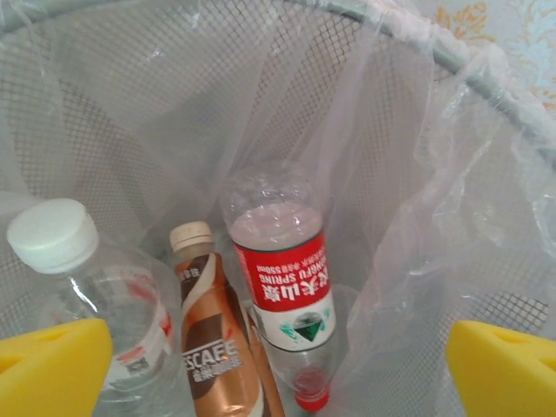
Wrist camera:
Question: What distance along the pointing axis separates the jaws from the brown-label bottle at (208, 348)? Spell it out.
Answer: One hundred two millimetres.

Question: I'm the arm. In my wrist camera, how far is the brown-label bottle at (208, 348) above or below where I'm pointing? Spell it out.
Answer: One hundred nineteen millimetres down.

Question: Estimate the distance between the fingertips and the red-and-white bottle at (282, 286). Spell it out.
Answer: One hundred twenty-six millimetres.

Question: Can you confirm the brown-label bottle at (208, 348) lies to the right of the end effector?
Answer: No.

